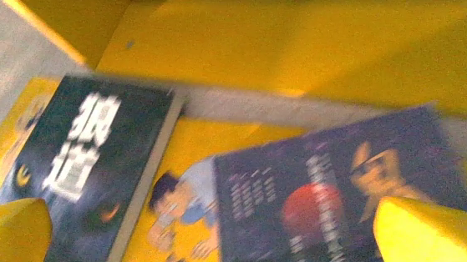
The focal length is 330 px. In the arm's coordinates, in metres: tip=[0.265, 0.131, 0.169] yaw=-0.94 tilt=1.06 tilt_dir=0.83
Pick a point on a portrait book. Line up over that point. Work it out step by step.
Portrait book: at (314, 207)
Going straight down, the gripper lands at: (281, 259)
Gap right in the picture ≈ 0.024 m
Gap up in the picture ≈ 0.027 m
Picture right, in the arm's axes = (cos(yaw), sin(yaw)) = (cos(-0.94), sin(-0.94)) = (0.590, -0.808)
Picture up, in the arm's axes = (-sin(yaw), cos(yaw)) = (0.808, 0.590)
Move = gap right × picture right + gap up × picture up = 0.024 × (0.590, -0.808) + 0.027 × (0.808, 0.590) = (0.036, -0.003) m
Goal = tip + move = (0.265, 0.131) + (0.036, -0.003) = (0.301, 0.128) m
Distance to move = √(0.036² + (-0.003)²) = 0.036 m
Lined up to begin with (within 0.02 m)? 0.036 ≥ 0.02, so no
